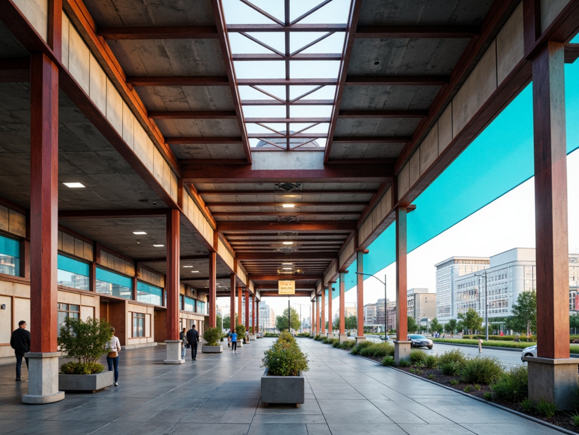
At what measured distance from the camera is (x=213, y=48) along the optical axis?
14640 mm

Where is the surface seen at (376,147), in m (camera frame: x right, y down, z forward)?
(3.81, -3.09, 22.58)

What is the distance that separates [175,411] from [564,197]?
9120 mm

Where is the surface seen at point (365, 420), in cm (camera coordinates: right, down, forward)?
(145, 389, 987)

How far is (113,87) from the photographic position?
15.5 metres

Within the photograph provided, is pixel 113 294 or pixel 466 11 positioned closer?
pixel 466 11

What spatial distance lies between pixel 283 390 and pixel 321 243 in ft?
110

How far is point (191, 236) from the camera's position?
3590cm

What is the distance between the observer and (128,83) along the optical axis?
16.2m

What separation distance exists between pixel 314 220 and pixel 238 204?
23.1ft

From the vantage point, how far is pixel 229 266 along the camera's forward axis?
149 feet

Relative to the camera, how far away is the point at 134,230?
33.5 meters

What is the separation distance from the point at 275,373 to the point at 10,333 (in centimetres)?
1798

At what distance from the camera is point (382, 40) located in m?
14.3

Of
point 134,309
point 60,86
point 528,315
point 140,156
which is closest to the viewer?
point 60,86

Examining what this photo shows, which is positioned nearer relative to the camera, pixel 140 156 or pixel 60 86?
pixel 60 86

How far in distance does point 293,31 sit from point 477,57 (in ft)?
16.8

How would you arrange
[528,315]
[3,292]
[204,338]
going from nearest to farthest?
[3,292] → [204,338] → [528,315]

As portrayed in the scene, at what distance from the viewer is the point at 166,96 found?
57.9 ft

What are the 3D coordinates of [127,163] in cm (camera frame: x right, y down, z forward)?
(-631, -211, 1998)

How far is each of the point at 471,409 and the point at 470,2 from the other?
31.2 ft

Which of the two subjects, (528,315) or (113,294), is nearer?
(113,294)

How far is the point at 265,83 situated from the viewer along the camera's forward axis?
1686 cm
